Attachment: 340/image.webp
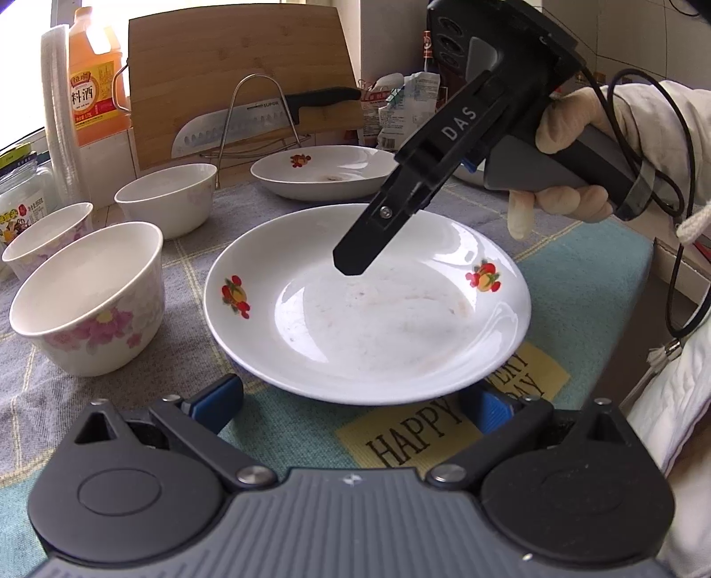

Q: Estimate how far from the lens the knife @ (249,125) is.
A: Approx. 385 millimetres
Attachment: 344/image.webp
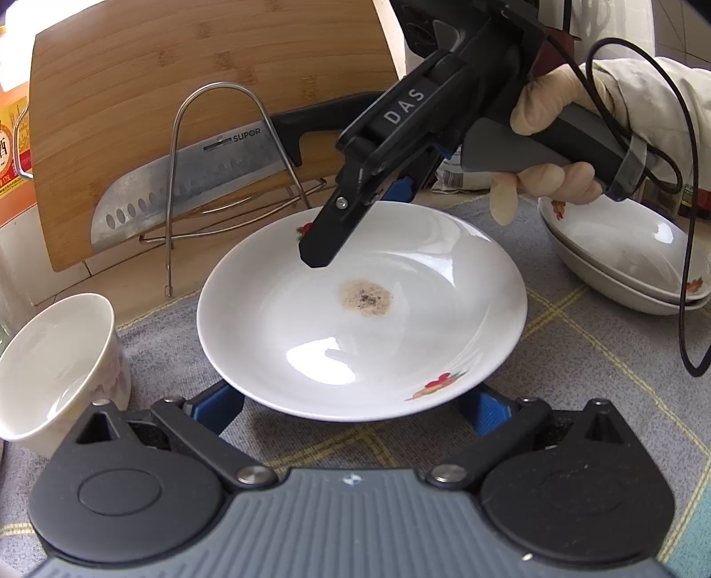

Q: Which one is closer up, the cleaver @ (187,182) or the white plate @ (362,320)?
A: The white plate
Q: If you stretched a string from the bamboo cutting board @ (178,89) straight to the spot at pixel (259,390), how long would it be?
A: Approx. 241 millimetres
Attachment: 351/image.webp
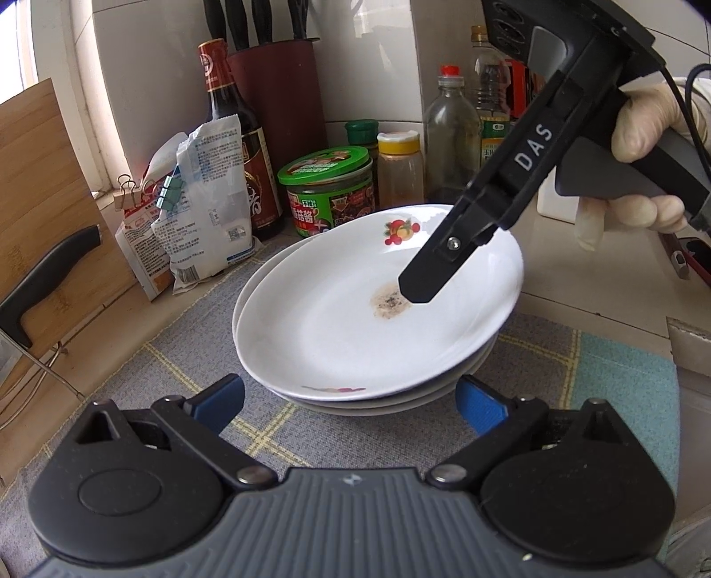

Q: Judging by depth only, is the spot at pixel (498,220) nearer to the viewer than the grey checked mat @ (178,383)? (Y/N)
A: Y
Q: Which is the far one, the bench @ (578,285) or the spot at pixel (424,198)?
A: The spot at pixel (424,198)
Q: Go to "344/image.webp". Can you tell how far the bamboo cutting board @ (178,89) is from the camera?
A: Approx. 199 millimetres
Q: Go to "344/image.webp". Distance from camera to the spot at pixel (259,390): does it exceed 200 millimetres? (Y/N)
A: N
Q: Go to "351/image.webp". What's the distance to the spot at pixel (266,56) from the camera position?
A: Approx. 290 millimetres
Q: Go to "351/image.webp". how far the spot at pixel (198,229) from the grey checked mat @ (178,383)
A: Approx. 152 millimetres
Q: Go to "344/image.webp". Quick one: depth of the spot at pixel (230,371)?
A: Approx. 125 millimetres
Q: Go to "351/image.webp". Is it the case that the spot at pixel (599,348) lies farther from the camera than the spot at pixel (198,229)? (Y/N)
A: N
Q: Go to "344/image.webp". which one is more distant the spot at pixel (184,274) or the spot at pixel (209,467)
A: The spot at pixel (184,274)
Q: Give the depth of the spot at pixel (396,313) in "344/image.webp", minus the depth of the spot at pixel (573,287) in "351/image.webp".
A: -62 millimetres
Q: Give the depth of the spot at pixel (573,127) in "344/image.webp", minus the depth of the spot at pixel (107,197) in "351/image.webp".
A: -190 millimetres
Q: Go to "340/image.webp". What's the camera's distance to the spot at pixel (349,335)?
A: Approx. 172 millimetres
